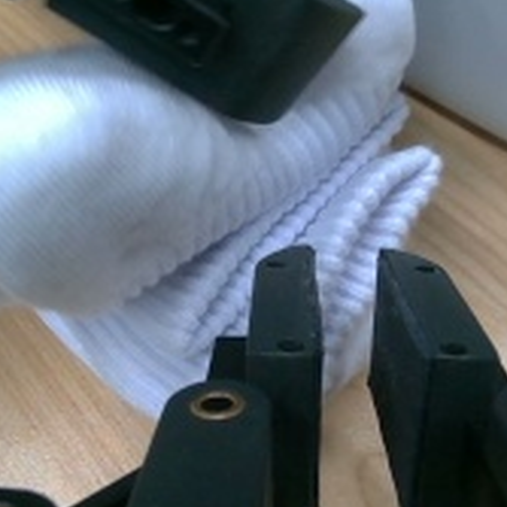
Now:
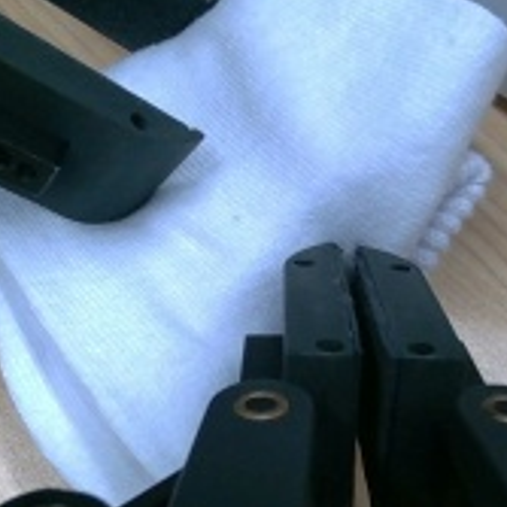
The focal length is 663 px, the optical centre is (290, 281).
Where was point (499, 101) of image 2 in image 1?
[482, 133]
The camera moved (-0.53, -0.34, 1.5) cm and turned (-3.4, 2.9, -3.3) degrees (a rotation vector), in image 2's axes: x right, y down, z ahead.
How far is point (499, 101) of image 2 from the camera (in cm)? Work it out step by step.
Match in image 1: (482, 133)
Lens distortion: small
Corrected for the turn = (482, 133) rotated by (3.4, -2.9, 3.3) degrees = (458, 104)
Shift in x = 458 − 499 = -41 px
Pixels from centre = 458 − 290 = 168 px
Depth = (focal length × move right − pixels from centre × move ahead) / shift = (663 × (-0.53) − 168 × 1.5) / (-41) = (-351.39 − 252) / (-41) = -603.39 / (-41) = 14.7 cm
